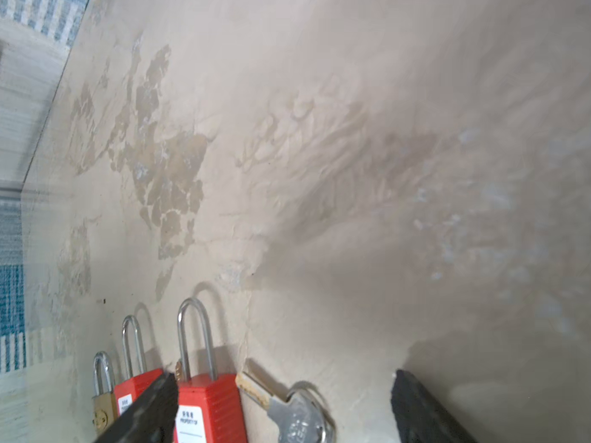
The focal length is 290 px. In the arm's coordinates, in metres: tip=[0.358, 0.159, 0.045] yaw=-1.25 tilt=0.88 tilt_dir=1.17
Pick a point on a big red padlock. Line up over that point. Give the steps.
Big red padlock: pixel (209, 433)
Spot straight below the gripper: (330, 366)
Error right in the picture ≈ -0.056 m
Error up in the picture ≈ -0.037 m
Picture right, in the arm's axes = (cos(yaw), sin(yaw)) = (cos(-1.25), sin(-1.25)) = (0.315, -0.949)
Picture up, in the arm's axes = (-sin(yaw), cos(yaw)) = (0.949, 0.315)
Move = error right × picture right + error up × picture up = -0.056 × (0.315, -0.949) + (-0.037) × (0.949, 0.315) = (-0.053, 0.041) m
Goal = tip + move = (0.358, 0.159) + (-0.053, 0.041) = (0.305, 0.200) m
Distance to move = √((-0.053)² + 0.041²) = 0.067 m
Lined up before the move (within 0.02 m)? 0.067 ≥ 0.02, so no
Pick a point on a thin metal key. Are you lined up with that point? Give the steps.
Thin metal key: pixel (305, 426)
Spot straight below the gripper: (330, 366)
Error right in the picture ≈ -0.014 m
Error up in the picture ≈ -0.027 m
Picture right, in the arm's axes = (cos(yaw), sin(yaw)) = (cos(-1.25), sin(-1.25)) = (0.315, -0.949)
Picture up, in the arm's axes = (-sin(yaw), cos(yaw)) = (0.949, 0.315)
Move = error right × picture right + error up × picture up = -0.014 × (0.315, -0.949) + (-0.027) × (0.949, 0.315) = (-0.030, 0.005) m
Goal = tip + move = (0.358, 0.159) + (-0.030, 0.005) = (0.328, 0.164) m
Distance to move = √((-0.030)² + 0.005²) = 0.030 m
Lined up (within 0.02 m)? 0.030 ≥ 0.02, so no
